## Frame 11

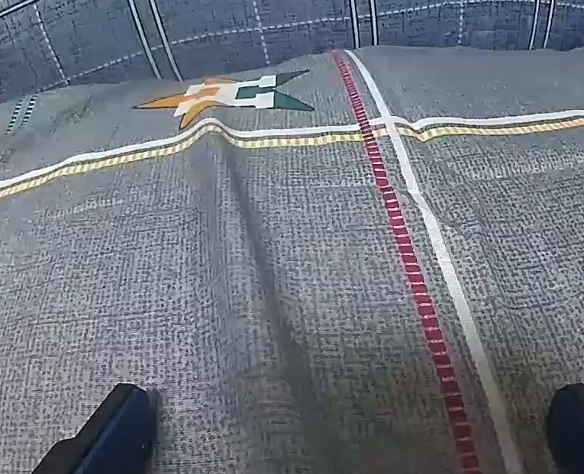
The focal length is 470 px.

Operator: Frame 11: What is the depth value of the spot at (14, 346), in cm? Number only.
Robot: 13.4
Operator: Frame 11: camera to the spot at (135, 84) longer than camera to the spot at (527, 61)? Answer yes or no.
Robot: Yes
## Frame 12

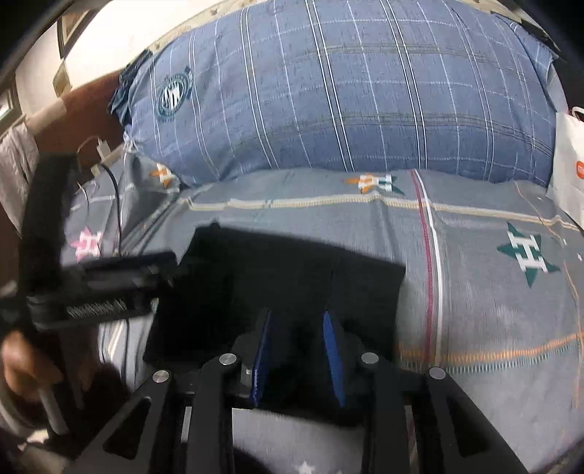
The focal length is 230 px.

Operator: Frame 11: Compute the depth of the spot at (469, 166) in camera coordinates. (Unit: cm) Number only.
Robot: 17.4
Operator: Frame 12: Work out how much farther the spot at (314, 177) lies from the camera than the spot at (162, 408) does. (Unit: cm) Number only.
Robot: 34.3
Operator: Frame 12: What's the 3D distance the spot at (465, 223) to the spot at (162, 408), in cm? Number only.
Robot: 32.6
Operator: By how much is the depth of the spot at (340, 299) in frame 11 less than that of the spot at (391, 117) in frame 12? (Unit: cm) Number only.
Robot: 19.4
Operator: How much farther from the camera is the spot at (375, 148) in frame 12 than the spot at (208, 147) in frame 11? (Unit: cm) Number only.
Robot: 17.2
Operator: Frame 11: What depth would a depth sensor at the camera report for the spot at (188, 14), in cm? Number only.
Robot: 30.8
